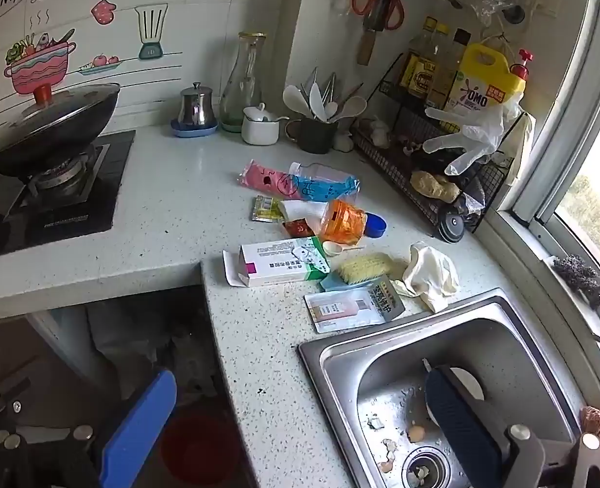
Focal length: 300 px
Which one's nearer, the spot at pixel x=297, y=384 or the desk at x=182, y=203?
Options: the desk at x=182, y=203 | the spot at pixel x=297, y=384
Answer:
the spot at pixel x=297, y=384
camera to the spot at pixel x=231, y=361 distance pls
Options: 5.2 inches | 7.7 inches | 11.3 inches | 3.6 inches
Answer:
11.3 inches
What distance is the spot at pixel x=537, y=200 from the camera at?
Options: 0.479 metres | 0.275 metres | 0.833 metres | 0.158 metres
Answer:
0.479 metres
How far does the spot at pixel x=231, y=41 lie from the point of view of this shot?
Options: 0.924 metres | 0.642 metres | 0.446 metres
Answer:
0.642 metres
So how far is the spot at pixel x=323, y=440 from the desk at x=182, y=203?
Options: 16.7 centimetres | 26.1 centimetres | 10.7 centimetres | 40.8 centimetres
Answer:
40.8 centimetres
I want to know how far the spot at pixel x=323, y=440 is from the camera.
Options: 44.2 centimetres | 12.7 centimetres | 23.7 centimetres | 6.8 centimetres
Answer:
23.7 centimetres
